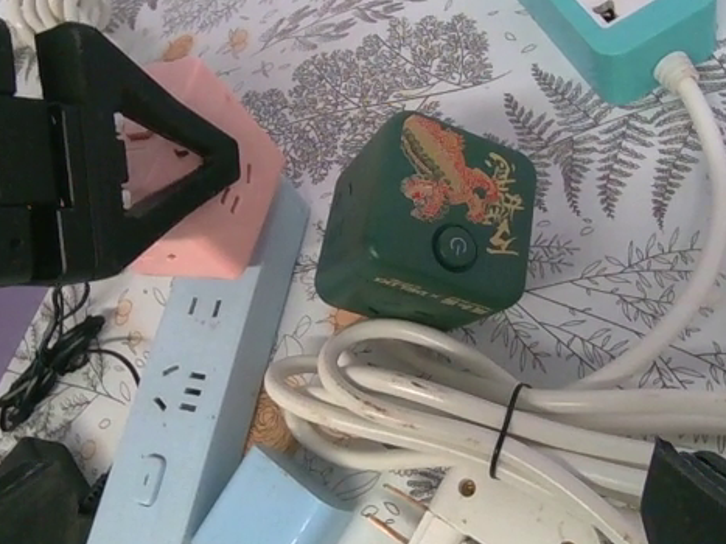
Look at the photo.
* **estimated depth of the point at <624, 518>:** 7.2 in
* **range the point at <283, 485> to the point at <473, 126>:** 6.7 in
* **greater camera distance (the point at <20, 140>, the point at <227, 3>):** the point at <227, 3>
